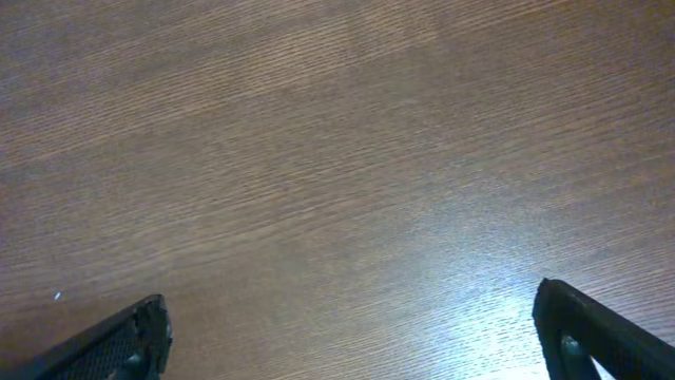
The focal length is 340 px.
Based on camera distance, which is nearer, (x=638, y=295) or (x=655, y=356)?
(x=655, y=356)

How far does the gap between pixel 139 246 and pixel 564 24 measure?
0.35m

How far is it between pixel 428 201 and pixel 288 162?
0.345 ft

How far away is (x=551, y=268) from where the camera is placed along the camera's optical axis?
9.91 inches

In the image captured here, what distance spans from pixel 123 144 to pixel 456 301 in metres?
0.27

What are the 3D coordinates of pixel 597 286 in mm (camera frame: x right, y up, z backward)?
(196, -73, -253)

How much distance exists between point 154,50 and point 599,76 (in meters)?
0.32

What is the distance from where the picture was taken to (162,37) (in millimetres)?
240

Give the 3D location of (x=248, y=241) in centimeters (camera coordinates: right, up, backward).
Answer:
(-6.2, -3.8, -24.8)

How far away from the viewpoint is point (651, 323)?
0.26m

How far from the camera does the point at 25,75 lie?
24.0 centimetres

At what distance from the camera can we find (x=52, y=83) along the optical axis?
0.24m

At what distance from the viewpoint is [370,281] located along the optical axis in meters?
0.25

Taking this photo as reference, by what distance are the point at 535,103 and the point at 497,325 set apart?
0.17 m

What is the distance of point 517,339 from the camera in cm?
25.4

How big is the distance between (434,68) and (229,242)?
19.3cm

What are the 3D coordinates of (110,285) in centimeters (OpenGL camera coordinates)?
(-16.4, -7.1, -24.8)

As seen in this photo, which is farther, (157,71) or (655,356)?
(157,71)

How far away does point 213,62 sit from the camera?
0.792 feet

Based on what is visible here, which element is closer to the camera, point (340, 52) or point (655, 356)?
point (655, 356)

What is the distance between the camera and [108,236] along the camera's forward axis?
0.808 feet
